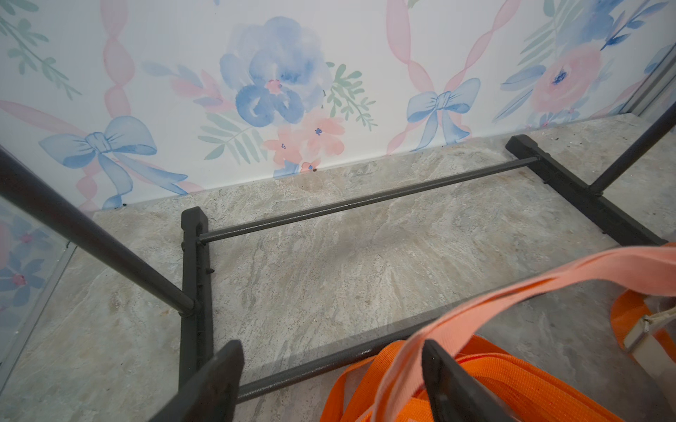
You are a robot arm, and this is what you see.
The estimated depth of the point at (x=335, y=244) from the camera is 33.8cm.
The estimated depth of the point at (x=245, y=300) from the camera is 29.3cm.
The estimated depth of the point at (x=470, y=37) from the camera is 37.4cm.
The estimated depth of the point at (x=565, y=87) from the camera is 48.3cm.
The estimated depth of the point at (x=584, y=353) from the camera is 24.8cm.
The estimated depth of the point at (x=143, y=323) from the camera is 27.9cm.
